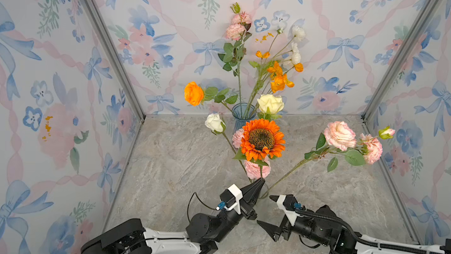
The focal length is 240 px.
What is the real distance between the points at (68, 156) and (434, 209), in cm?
124.6
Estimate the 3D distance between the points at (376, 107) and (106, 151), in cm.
126.7
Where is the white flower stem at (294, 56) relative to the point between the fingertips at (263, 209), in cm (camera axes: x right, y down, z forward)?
12.3, -52.8, 11.8
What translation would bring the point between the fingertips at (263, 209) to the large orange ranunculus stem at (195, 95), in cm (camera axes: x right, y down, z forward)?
-21.2, -35.5, -2.6
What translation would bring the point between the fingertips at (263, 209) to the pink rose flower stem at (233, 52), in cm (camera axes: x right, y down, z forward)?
-10.0, -55.0, 14.4
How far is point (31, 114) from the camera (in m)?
0.592
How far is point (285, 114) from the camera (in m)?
1.265
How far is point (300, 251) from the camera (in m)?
0.824
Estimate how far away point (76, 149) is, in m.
0.766
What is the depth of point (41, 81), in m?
0.625
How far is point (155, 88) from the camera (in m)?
1.136
